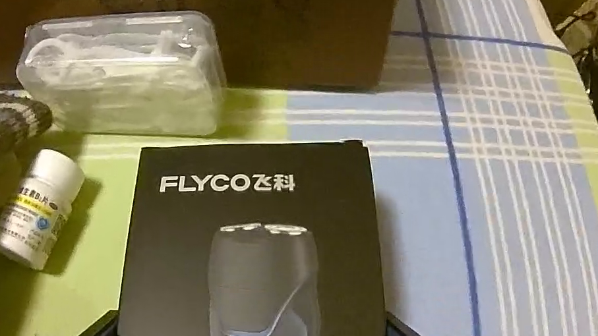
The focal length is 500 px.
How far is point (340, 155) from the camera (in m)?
0.14
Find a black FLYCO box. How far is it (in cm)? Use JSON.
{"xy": [251, 311], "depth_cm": 12.2}
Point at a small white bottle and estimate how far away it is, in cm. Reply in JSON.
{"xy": [28, 228], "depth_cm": 18.7}
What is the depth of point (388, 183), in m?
0.21
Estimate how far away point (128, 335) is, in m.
0.12
